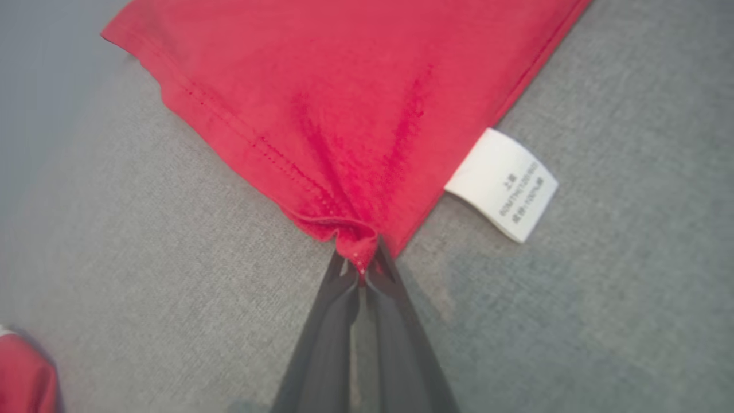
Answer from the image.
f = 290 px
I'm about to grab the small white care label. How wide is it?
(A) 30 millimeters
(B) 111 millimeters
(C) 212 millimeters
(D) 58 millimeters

(A)

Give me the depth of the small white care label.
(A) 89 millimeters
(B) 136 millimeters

(A)

